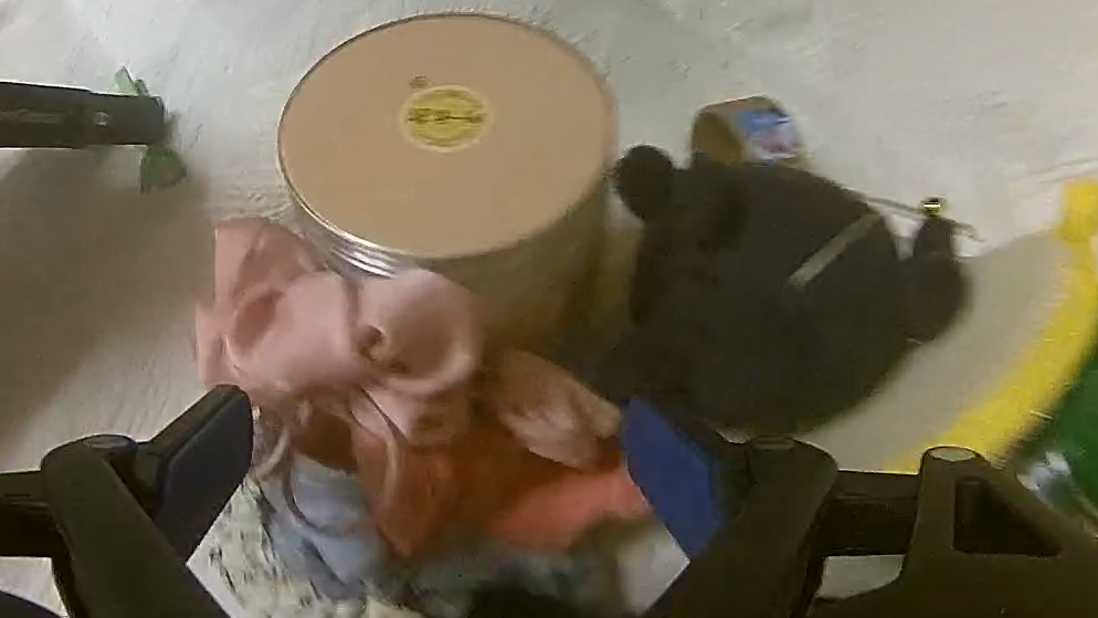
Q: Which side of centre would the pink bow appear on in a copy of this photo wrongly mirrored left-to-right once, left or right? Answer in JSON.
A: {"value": "right"}
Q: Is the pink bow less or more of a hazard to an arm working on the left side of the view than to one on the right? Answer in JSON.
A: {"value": "more"}
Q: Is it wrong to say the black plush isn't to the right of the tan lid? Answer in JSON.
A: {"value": "yes"}
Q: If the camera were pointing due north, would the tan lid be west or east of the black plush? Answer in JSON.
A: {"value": "west"}
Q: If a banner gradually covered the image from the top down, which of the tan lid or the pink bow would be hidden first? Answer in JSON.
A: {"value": "the tan lid"}
